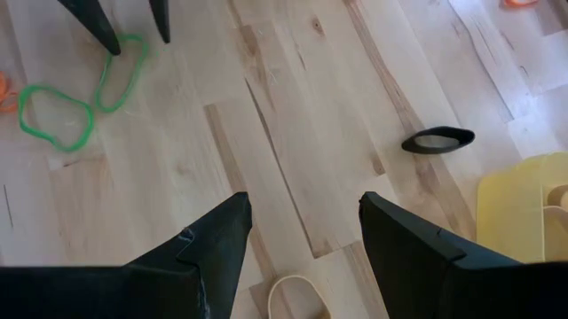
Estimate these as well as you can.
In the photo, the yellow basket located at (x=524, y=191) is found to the right of the gripper.
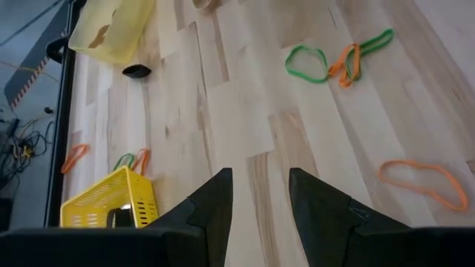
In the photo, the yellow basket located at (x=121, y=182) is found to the left of the gripper.
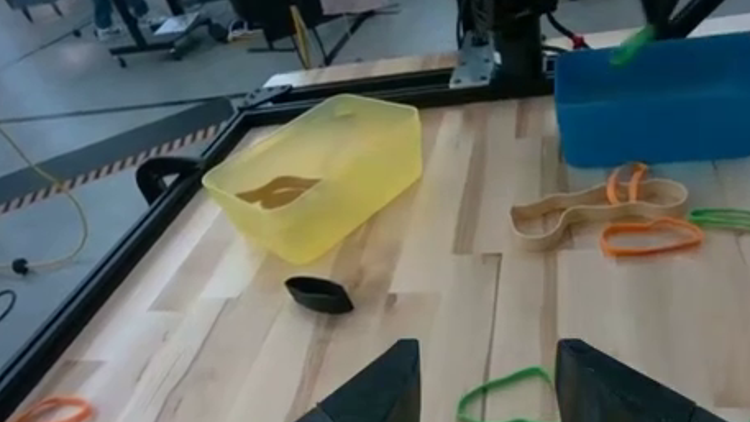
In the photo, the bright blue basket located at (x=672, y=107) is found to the right of the gripper.
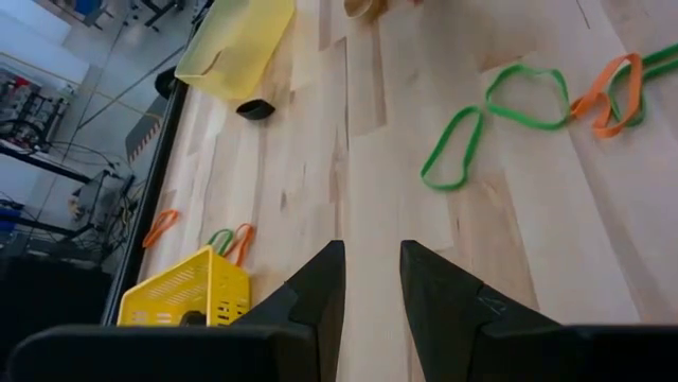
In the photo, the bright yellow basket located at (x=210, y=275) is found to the left of the gripper.
